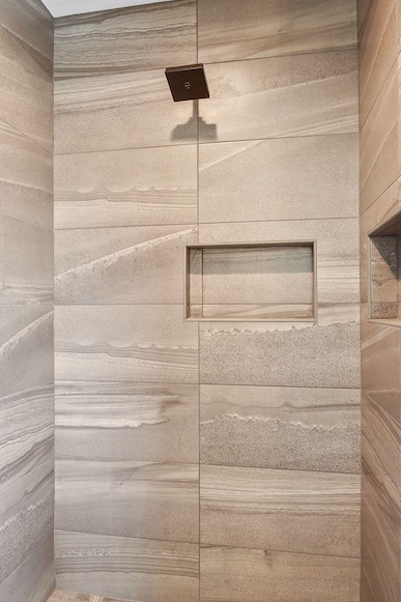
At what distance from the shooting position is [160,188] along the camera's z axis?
203 centimetres

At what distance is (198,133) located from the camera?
202 centimetres

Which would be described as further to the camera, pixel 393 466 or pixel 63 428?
pixel 63 428

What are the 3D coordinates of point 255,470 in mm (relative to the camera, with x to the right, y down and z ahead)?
(197, 620, 1962)

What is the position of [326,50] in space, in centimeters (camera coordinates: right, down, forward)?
(45, -90, 195)

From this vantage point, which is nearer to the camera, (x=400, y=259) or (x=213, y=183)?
(x=400, y=259)

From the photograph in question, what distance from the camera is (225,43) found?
2.01 meters

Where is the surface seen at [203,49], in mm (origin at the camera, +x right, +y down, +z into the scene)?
(9, -951, 2023)

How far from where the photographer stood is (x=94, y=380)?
208 centimetres

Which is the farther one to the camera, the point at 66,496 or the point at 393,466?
the point at 66,496

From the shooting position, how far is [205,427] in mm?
1995

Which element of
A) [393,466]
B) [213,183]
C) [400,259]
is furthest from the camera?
[213,183]

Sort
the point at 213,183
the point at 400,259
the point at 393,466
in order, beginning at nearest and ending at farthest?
the point at 393,466 < the point at 400,259 < the point at 213,183

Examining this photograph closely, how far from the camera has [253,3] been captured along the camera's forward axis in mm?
1993

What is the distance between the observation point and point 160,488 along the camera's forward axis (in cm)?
202

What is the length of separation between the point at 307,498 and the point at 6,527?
104cm

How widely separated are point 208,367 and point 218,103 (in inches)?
38.9

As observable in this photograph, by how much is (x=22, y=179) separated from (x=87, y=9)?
78 cm

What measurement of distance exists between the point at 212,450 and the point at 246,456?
4.9 inches

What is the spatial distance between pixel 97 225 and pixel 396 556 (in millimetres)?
1478

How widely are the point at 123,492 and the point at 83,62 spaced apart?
1.70m

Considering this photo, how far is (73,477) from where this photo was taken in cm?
209

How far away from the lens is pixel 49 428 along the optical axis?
6.72 ft
